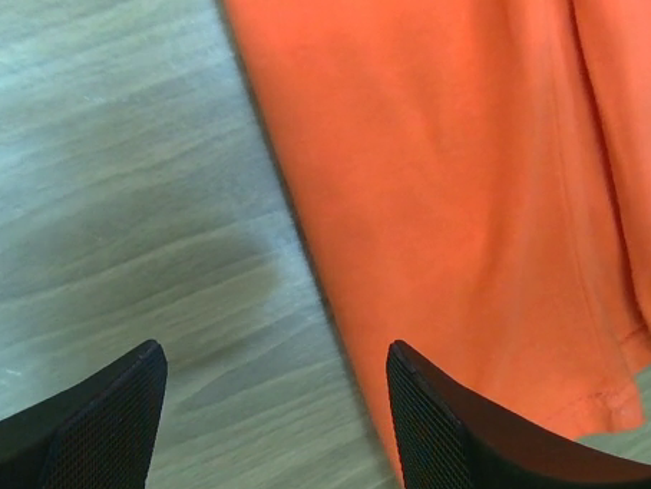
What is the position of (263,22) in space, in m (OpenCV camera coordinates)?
(-0.019, -0.067, 0.172)

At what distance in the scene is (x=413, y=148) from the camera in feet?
0.647

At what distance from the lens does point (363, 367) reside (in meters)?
0.204

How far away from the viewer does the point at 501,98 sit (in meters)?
0.205

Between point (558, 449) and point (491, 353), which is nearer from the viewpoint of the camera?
point (558, 449)

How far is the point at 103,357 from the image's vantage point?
17.4 centimetres

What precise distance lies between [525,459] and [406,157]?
0.137 m

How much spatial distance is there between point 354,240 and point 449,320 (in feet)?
0.167

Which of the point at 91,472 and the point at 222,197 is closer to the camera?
the point at 91,472

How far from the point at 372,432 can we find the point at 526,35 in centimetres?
15.4

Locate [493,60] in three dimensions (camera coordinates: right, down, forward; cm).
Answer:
(5.8, -6.3, 20.1)

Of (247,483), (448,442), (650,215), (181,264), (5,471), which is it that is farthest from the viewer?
(650,215)

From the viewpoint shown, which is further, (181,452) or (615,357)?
(615,357)

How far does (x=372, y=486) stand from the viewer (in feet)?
0.726

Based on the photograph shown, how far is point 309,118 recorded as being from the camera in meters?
0.184

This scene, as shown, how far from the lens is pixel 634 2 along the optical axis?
0.690 ft

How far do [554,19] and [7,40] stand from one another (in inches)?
6.92

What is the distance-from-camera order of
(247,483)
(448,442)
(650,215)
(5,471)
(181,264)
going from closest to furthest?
(5,471)
(448,442)
(181,264)
(247,483)
(650,215)

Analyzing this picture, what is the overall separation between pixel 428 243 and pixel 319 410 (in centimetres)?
7.3

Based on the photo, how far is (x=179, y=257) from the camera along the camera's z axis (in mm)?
178

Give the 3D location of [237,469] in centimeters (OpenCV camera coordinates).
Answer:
(-3.2, 8.2, 19.8)

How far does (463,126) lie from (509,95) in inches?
0.81

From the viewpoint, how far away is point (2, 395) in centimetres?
16.5
